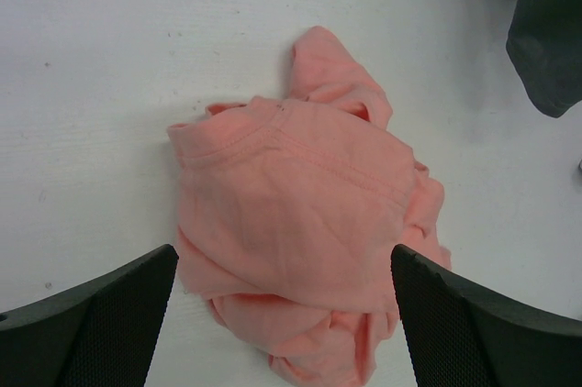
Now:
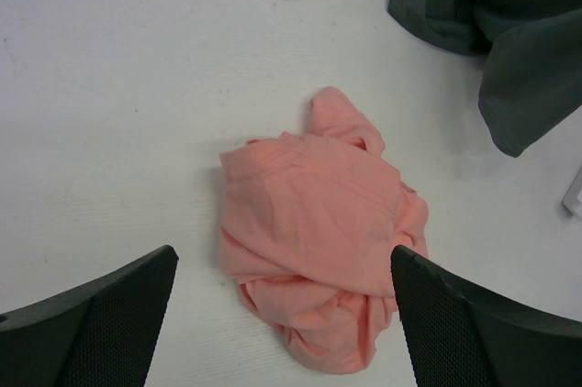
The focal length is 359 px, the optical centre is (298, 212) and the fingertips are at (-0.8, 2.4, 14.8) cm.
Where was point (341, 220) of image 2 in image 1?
[336, 221]
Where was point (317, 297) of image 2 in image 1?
[304, 321]
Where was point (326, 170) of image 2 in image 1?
[314, 151]
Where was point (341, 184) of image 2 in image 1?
[336, 171]
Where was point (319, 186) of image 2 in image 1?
[306, 176]
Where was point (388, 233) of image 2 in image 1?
[396, 232]
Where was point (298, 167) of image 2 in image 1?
[276, 150]
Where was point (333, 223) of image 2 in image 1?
[325, 226]
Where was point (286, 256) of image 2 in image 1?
[262, 272]
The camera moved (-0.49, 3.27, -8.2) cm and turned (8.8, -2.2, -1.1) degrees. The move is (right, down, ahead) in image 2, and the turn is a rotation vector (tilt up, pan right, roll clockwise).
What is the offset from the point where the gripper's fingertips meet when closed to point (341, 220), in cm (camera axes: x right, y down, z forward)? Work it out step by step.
Same point in image 1: (336, 221)
Lens distortion: small
Corrected for the turn = (336, 221) rotated by (-8.8, 2.2, 1.1) degrees = (350, 278)
Disparity in y = 278 - 220 = 58 px
Pixels from centre = 278 - 212 = 66 px
Depth = (focal length * move down - pixels from centre * move ahead) / disparity = (359 * 3.27 - 66 * (-8.2)) / 58 = (1173.93 - (-541.2)) / 58 = 1715.13 / 58 = 29.6 cm
Right of the camera = (x - centre x) * depth / focal length = (341 - 298) * 29.6 / 359 = 3.5 cm
Down from the camera = (y - centre y) * depth / focal length = (220 - 212) * 29.6 / 359 = 0.7 cm
Offset = (right, down, depth) - fingertips = (3.5, 0.7, 29.6) - (-0.8, 2.4, 14.8) = (4.3, -1.7, 14.8) cm
Would closing now pinch that exact spot? no
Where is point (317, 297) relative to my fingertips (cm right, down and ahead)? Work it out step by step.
Same point in image 1: (304, 321)
Lens distortion: small
Corrected for the turn = (304, 321) rotated by (-8.8, 2.2, 1.1) degrees = (316, 385)
Disparity in y = 385 - 297 = 88 px
Pixels from centre = 385 - 212 = 173 px
Depth = (focal length * move down - pixels from centre * move ahead) / disparity = (359 * 3.27 - 173 * (-8.2)) / 88 = (1173.93 - (-1418.6)) / 88 = 2592.53 / 88 = 29.5 cm
Right of the camera = (x - centre x) * depth / focal length = (317 - 298) * 29.5 / 359 = 1.6 cm
Down from the camera = (y - centre y) * depth / focal length = (297 - 212) * 29.5 / 359 = 7.0 cm
Offset = (right, down, depth) - fingertips = (1.6, 7.0, 29.5) - (-0.8, 2.4, 14.8) = (2.4, 4.6, 14.7) cm
Would closing now pinch that exact spot? no
